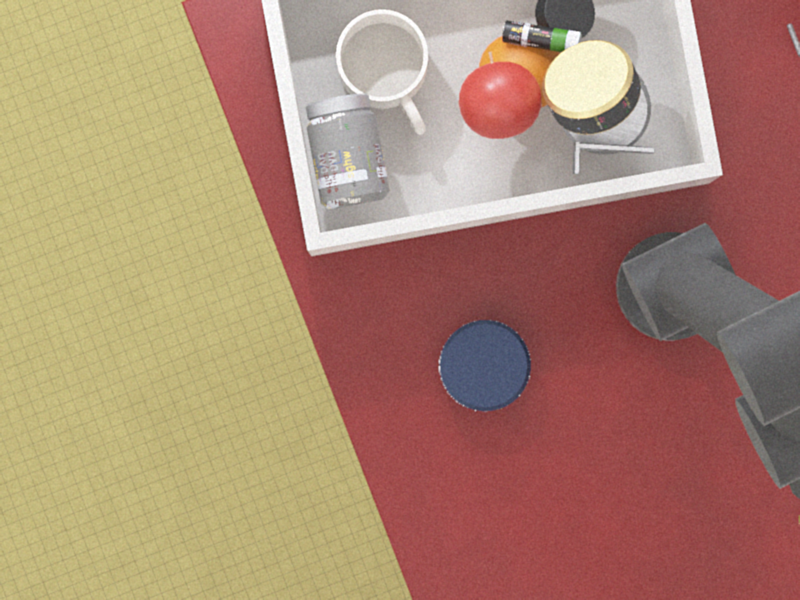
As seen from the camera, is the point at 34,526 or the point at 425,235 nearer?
the point at 425,235

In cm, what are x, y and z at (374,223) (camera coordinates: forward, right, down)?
(286.4, -2.3, -6.9)

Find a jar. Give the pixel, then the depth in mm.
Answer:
[346,151], 2856 mm

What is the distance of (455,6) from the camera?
2.987m

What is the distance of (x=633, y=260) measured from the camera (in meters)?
2.833

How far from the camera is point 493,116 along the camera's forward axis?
2844mm

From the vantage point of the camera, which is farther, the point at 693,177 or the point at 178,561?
the point at 178,561

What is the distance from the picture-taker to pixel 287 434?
3.880 metres

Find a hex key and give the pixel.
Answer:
(605,147)

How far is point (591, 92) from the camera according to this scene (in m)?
2.842

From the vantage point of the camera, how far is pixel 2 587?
152.56 inches

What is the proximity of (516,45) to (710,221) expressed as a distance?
25.5cm

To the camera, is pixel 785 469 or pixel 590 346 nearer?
pixel 785 469

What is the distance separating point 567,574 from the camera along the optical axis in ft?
9.761

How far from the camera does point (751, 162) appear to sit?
9.796 feet

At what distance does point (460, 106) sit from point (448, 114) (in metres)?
0.116

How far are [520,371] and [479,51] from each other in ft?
1.000

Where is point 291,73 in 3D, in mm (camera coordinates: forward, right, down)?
(2916, -100, -208)

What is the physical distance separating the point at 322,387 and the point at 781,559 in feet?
3.352
